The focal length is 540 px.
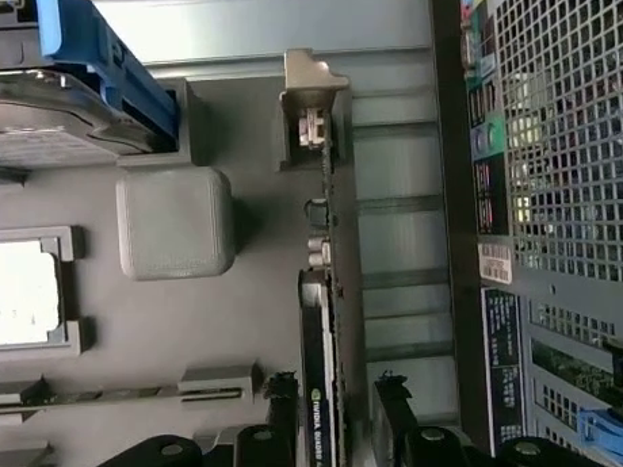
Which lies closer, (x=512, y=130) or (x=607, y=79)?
(x=607, y=79)

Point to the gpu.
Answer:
[329, 314]

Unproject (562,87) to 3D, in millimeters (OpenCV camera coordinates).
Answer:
(86, -50, 183)

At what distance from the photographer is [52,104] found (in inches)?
5.69

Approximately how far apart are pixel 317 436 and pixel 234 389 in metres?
0.061

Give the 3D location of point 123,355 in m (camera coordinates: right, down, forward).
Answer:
(-0.098, 0.063, 0.275)

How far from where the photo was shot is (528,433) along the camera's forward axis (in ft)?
0.894

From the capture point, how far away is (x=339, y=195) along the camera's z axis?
0.283 metres

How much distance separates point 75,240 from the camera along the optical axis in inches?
10.50

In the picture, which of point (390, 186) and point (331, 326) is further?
point (390, 186)

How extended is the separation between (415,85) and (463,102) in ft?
0.094

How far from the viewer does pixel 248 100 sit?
10.94 inches

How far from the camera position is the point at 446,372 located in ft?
0.946

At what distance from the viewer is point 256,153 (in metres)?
0.279

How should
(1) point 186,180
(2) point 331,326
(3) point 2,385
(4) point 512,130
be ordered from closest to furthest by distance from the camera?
(1) point 186,180
(2) point 331,326
(4) point 512,130
(3) point 2,385

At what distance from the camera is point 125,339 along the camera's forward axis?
275mm

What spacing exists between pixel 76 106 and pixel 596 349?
0.592ft

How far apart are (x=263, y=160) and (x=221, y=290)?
71 mm
